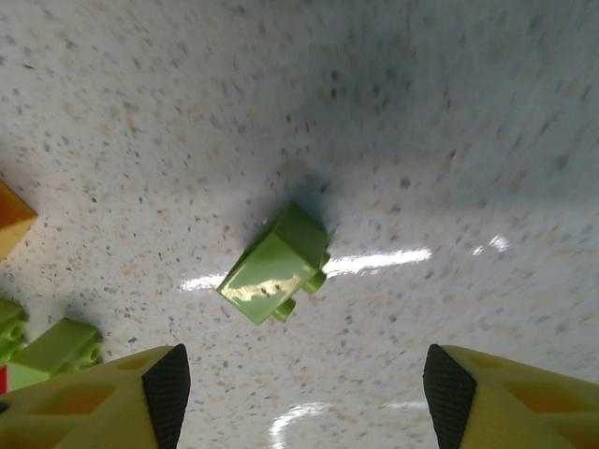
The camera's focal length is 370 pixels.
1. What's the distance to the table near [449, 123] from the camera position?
12.1 centimeters or so.
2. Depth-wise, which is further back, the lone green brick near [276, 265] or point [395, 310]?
Point [395, 310], by depth.
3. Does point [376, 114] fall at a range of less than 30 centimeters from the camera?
yep
